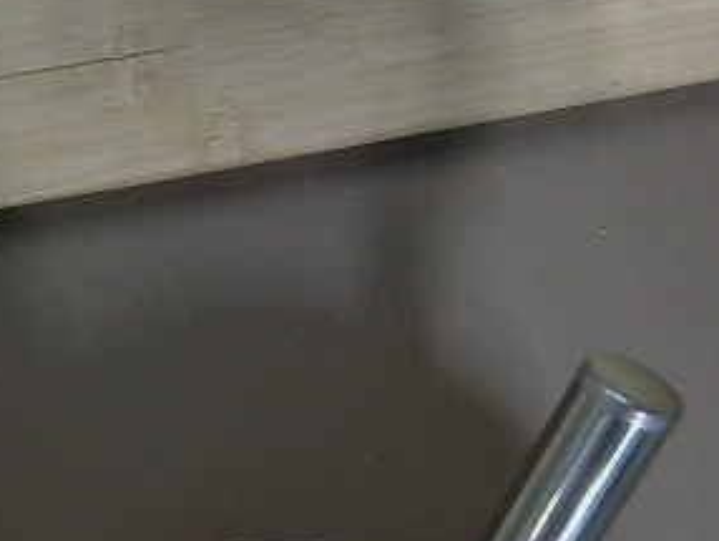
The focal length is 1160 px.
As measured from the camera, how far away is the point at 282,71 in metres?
0.30

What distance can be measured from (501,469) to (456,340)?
40 mm

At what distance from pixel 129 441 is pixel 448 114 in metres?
0.13

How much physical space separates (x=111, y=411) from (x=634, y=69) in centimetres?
17.3

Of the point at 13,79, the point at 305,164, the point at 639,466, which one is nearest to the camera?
the point at 639,466

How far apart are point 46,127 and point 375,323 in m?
0.11

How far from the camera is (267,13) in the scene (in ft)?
0.99

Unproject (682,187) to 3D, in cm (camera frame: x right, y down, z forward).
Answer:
(9.1, -2.4, 33.1)

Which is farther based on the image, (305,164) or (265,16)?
(305,164)

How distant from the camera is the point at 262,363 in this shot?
33.1 cm

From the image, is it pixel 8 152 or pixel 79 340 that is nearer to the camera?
pixel 8 152

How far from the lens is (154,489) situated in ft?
1.10

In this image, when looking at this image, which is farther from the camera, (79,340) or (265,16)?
(79,340)

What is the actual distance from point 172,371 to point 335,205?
0.07 meters

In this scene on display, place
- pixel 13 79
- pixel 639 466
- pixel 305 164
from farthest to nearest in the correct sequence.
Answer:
pixel 305 164 > pixel 13 79 > pixel 639 466

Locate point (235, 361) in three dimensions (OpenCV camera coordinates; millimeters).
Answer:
(-35, 26, 330)

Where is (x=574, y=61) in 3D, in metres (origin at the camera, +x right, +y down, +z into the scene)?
(0.057, -0.056, 0.310)

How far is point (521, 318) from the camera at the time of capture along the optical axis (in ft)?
1.09

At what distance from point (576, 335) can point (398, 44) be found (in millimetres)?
98

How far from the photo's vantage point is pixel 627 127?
1.075ft

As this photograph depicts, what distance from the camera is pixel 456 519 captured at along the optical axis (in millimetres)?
341

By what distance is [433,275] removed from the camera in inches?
13.00

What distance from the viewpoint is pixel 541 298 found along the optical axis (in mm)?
333
